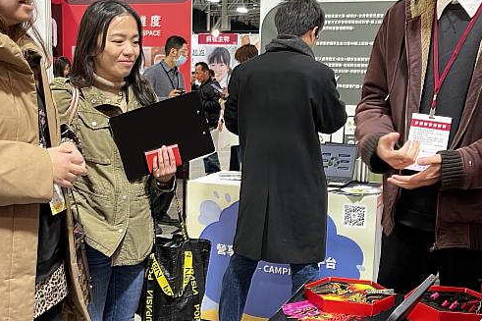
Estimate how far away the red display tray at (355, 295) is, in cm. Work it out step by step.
Opposite edges: (304, 291), (395, 302)
Real size ~ 21.6 cm
Apparent size = sqrt((395 - 304)**2 + (302 - 291)**2) = 92 px
Focal length ~ 620 px
Depth = focal length * real size / apparent size = 620 * 21.6 / 92 = 145.6 cm
